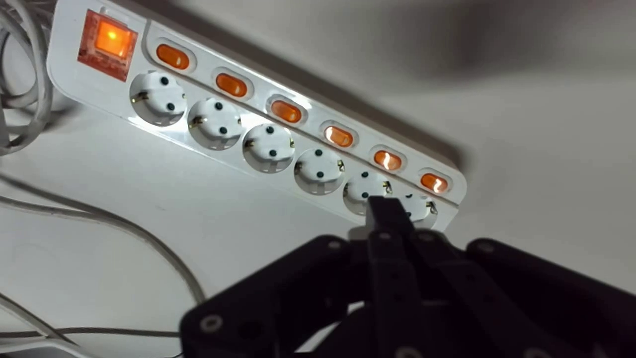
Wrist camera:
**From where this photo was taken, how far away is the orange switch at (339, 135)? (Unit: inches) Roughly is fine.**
11 in

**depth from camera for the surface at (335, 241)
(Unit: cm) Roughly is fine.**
12 cm

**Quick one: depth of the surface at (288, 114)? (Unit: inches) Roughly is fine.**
10 in

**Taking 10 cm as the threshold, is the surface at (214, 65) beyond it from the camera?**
yep

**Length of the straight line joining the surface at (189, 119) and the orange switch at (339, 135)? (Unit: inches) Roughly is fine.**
4 in

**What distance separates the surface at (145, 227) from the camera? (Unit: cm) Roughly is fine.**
34 cm

